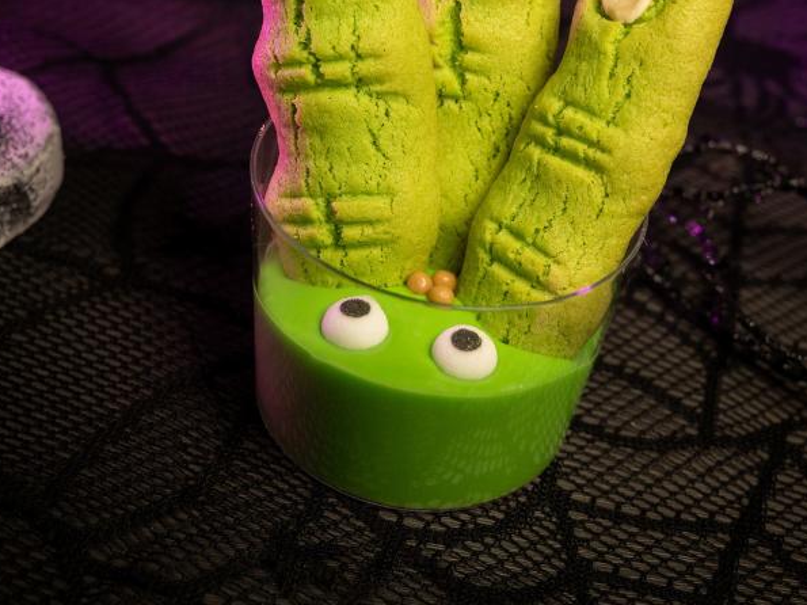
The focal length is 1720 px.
Question: How far is the clear glass cup near (x=402, y=383) from the green almond cookie near (x=338, y=49)?
Options: 6.1 centimeters | 12.5 centimeters
Answer: 6.1 centimeters

Question: depth from camera for the green almond cookie near (x=338, y=49)
Options: 140.3 centimeters | 14.2 centimeters | 30.5 centimeters | 65.5 centimeters
Answer: 30.5 centimeters

Question: Pick the farther one: the spot at (x=190, y=301) or the spot at (x=596, y=65).
Options: the spot at (x=190, y=301) | the spot at (x=596, y=65)
Answer: the spot at (x=190, y=301)

Question: Tell me the distance from the viewpoint to the green dessert in glass near (x=448, y=155).
Options: 33.5 centimeters | 17.5 centimeters
Answer: 33.5 centimeters

Question: Find the real distance, not the image one, between the spot at (x=596, y=65) and the green dessert in glass near (x=448, y=155).
Options: 1.2 centimeters | 7.1 centimeters | 4.0 centimeters | 2.2 centimeters
Answer: 4.0 centimeters

Question: distance camera the clear glass cup near (x=402, y=383)
Options: 44.9 centimeters | 93.5 centimeters | 31.1 centimeters | 64.8 centimeters
Answer: 31.1 centimeters

